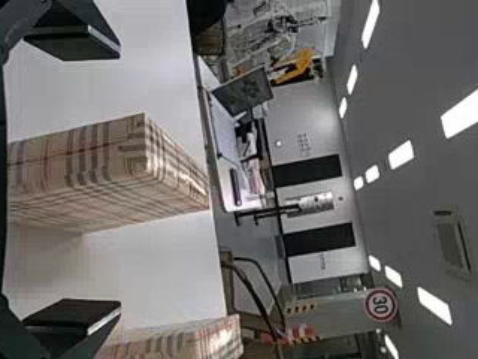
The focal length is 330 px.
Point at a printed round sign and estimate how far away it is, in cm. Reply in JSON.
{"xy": [381, 305], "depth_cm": 453.1}
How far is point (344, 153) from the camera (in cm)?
842.3
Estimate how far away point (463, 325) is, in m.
4.086
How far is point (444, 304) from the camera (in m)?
4.630
